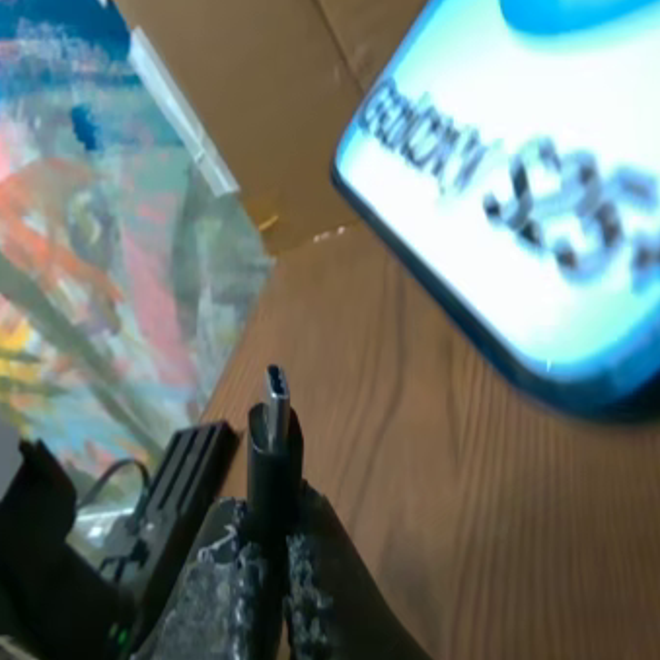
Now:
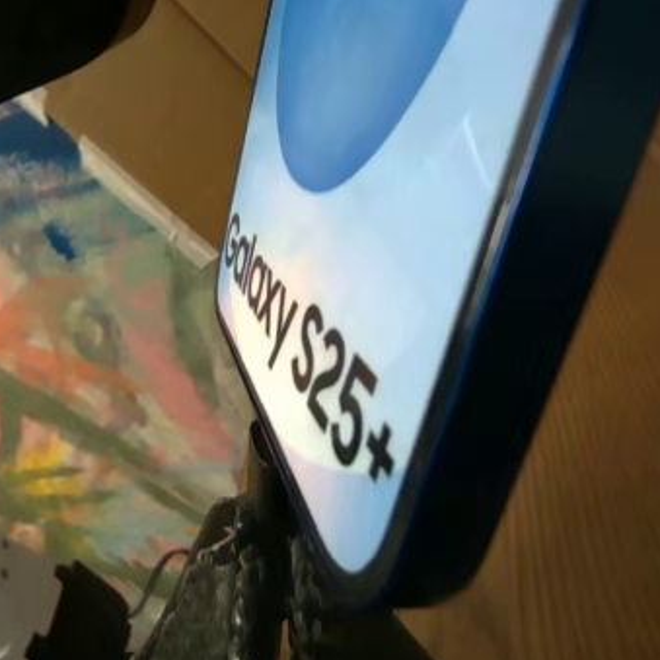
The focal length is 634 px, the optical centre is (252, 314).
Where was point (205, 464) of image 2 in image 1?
[164, 388]
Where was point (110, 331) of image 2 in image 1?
[108, 233]
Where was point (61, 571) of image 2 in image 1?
[24, 446]
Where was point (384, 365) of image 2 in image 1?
moved
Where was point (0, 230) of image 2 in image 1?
[27, 100]
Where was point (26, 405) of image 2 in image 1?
[4, 283]
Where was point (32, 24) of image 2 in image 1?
moved
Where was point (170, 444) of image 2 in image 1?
[135, 360]
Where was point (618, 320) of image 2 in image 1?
hidden
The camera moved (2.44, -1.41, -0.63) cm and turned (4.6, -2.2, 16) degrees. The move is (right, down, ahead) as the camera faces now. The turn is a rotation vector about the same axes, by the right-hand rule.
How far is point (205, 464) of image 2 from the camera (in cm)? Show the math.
Match in image 1: (164, 388)
Lens distortion: small
Without the rotation = (164, 388) rotated by (-4.6, 2.2, -16) degrees = (218, 458)
Disparity in x = 218 - 205 = 13 px
Pixels from centre = 218 - 252 = -34 px
Depth = (focal length * move right - pixels from centre * move ahead) / disparity = (634 * 2.44 - (-34) * (-0.63)) / 13 = (1546.96 - 21.42) / 13 = 1525.54 / 13 = 117.3 cm
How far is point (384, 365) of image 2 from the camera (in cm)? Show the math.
Match in image 1: it moved, so can't triangulate
Estimated depth ≈ 5.1 cm
